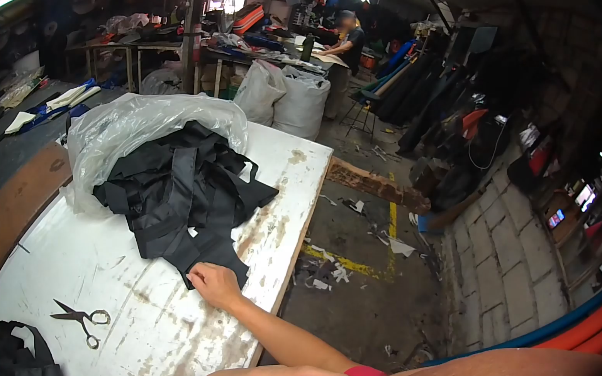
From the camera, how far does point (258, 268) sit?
53.6 centimetres

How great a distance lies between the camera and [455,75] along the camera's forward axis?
7.081 feet

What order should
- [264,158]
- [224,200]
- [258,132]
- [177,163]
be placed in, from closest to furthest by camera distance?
[177,163], [224,200], [264,158], [258,132]

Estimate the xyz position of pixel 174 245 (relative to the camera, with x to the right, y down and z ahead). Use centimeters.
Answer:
(-29.2, 13.1, 48.5)

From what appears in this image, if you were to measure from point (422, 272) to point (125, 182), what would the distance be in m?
1.940

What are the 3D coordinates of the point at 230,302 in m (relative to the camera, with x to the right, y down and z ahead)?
(-0.136, 0.221, 0.407)

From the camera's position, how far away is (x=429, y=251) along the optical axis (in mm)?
1773

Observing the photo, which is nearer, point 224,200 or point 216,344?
point 216,344

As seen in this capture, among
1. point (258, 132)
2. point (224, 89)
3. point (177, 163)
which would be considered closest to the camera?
point (177, 163)

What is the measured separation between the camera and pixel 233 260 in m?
0.518

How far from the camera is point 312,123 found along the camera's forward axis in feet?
5.510

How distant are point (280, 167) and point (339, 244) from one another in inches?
39.84

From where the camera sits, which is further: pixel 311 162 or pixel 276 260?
pixel 311 162

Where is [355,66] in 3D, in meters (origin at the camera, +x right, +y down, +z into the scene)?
(0.669, -1.469, 2.561)

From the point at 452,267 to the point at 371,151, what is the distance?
1.595 m

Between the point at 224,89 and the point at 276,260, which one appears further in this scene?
the point at 224,89

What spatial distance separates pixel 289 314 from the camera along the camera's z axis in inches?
48.09

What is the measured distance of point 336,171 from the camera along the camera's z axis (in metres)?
0.970

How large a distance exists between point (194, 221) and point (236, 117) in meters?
0.367

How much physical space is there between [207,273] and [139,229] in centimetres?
19.4

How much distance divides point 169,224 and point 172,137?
0.366 m

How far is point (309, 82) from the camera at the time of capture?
1681 mm

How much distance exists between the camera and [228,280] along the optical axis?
16.93 inches
